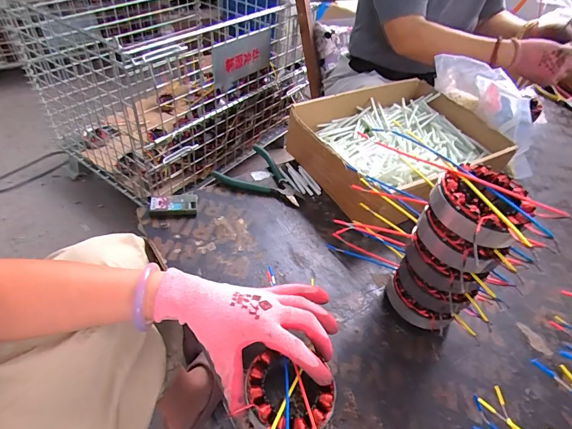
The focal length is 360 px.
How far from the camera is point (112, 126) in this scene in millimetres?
1305

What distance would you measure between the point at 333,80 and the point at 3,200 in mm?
1209

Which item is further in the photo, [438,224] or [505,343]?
[505,343]

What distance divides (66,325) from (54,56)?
44.32 inches

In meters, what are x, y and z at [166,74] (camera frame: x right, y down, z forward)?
(-0.462, -0.540, 1.373)

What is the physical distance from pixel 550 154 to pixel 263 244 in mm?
653

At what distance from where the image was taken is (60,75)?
3.768 ft

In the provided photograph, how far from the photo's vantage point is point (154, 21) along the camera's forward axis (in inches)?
61.36

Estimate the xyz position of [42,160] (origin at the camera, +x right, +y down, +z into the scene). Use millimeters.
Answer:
(-963, -214, 1393)

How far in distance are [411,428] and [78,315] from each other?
351 mm

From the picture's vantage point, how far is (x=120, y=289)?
1.132 feet

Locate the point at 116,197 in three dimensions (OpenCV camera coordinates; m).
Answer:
(-0.627, -0.064, 1.307)

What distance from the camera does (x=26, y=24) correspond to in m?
1.069

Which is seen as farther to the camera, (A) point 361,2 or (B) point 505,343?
(A) point 361,2

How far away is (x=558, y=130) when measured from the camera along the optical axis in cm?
83.9

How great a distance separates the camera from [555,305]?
1.650ft

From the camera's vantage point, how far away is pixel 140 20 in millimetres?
1515

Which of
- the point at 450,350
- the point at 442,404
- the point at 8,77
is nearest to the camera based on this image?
the point at 442,404

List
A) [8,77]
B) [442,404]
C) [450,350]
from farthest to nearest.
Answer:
1. [8,77]
2. [450,350]
3. [442,404]

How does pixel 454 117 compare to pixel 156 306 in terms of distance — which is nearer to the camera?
pixel 156 306

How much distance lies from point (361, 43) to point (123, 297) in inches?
35.90

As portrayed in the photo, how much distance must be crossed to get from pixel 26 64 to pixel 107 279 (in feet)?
3.762

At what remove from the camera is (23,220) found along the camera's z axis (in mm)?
1218
